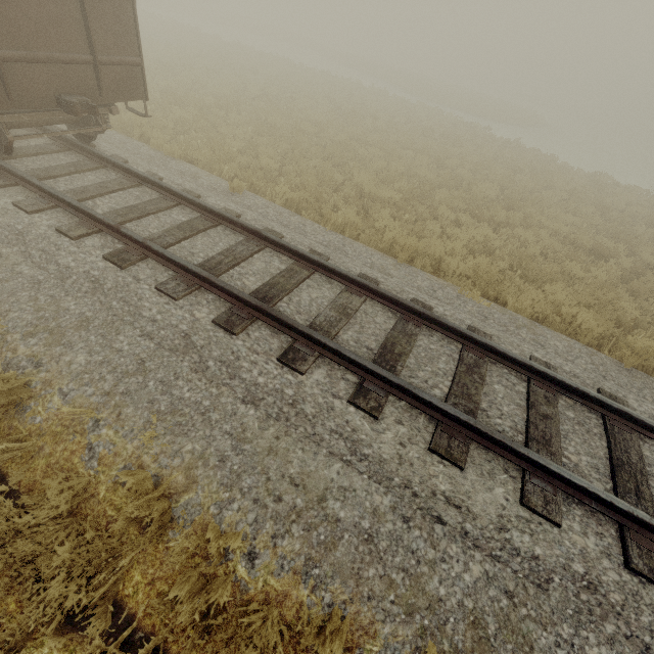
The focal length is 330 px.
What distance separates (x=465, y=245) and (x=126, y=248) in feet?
24.9

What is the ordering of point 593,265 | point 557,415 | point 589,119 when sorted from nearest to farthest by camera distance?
1. point 557,415
2. point 593,265
3. point 589,119

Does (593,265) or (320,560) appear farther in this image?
(593,265)

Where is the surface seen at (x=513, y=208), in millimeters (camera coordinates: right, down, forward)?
(6318, -3999, 11078)

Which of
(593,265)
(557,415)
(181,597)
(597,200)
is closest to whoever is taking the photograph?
(181,597)

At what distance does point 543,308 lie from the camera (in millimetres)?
6965

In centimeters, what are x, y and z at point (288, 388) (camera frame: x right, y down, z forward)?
(-44, 70, 372)

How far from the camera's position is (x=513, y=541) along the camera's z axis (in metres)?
3.06

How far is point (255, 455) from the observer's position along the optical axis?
3.24m

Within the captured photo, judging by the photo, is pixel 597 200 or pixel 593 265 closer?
pixel 593 265

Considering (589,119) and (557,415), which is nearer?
(557,415)

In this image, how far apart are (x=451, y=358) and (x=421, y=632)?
3029mm

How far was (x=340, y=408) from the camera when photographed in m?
3.66

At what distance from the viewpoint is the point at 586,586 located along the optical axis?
9.57ft

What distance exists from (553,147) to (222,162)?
3154cm

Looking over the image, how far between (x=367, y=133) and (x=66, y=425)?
1608 centimetres

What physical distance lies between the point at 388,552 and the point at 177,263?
4258 mm

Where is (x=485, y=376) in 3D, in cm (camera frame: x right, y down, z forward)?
(216, 67, 444)

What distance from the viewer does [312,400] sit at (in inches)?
145

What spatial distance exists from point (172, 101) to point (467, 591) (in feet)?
50.1

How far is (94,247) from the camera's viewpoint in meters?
4.74

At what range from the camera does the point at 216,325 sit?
4.16m

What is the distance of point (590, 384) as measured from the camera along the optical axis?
4.87 m
